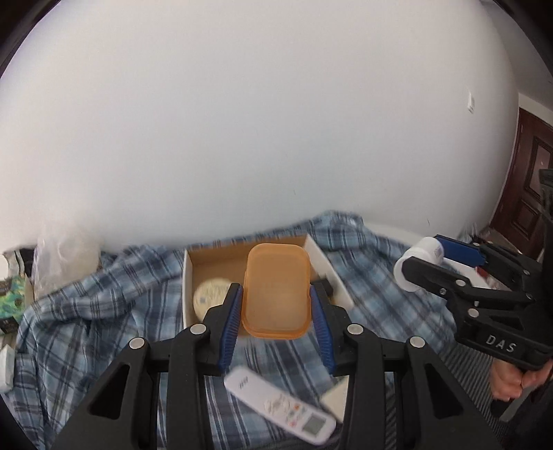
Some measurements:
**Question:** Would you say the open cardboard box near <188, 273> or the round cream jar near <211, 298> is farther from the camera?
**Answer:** The open cardboard box.

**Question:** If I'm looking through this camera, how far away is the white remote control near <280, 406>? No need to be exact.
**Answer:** Roughly 0.18 metres.

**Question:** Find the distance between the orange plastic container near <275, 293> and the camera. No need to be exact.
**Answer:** Roughly 0.12 metres.

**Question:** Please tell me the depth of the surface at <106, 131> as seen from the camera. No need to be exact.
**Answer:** Roughly 0.25 metres.

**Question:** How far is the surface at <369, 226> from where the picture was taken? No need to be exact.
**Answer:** Roughly 0.55 metres.

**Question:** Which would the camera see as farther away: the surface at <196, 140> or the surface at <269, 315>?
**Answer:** The surface at <196, 140>.

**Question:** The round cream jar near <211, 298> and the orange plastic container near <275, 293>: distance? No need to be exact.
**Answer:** Roughly 0.19 metres.

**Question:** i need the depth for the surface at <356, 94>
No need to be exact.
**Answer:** Roughly 0.38 metres.

